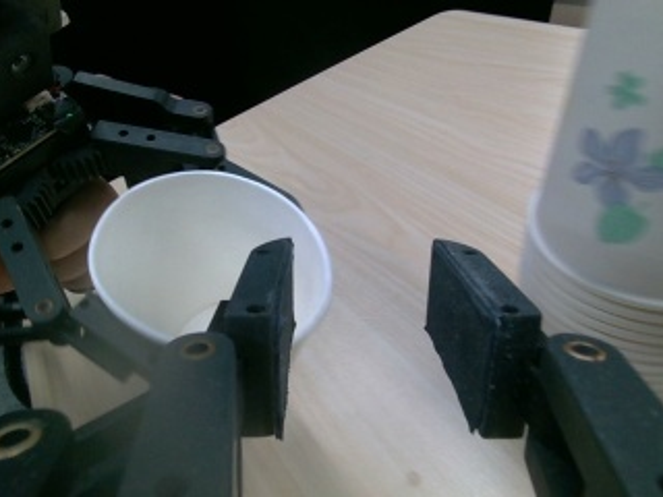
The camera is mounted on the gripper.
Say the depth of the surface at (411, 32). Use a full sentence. Measured from the camera, the surface at (411, 32) is 22.3 in away.
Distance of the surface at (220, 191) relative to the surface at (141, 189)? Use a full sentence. The actual distance between the surface at (141, 189) and the surface at (220, 191) is close to 1.0 in.
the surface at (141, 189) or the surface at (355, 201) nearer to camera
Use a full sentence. The surface at (141, 189) and the surface at (355, 201) differ in depth, and the closer of them is the surface at (141, 189).
